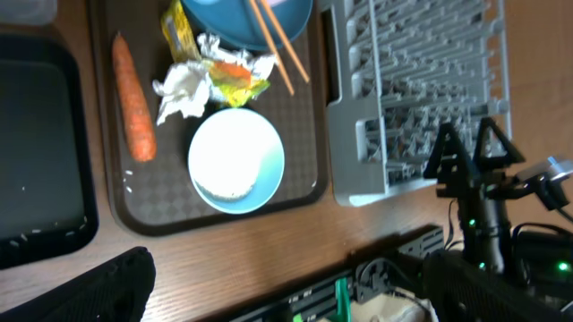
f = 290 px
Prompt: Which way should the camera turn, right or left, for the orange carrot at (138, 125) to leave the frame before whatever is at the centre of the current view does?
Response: Right.

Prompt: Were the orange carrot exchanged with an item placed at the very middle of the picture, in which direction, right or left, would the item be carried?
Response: Left.

